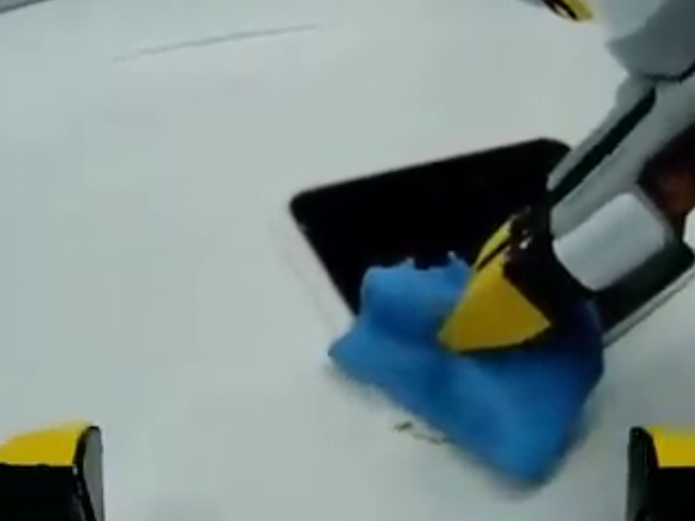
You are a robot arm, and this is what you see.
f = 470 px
the spot at (x=97, y=223) camera depth (cm): 26
the white round table seen at (x=64, y=238) or the spot at (x=548, y=388) in front: spot at (x=548, y=388)
farther target (the spot at (x=473, y=159), the spot at (x=520, y=412)): spot at (x=473, y=159)
the spot at (x=680, y=89) observed depth (cm): 10
far object the spot at (x=440, y=161) vs the spot at (x=333, y=420): spot at (x=440, y=161)
the spot at (x=97, y=223) / the spot at (x=473, y=159) distance (cm): 26
the spot at (x=440, y=161) / the white round table seen at (x=64, y=238) distance (cm): 26
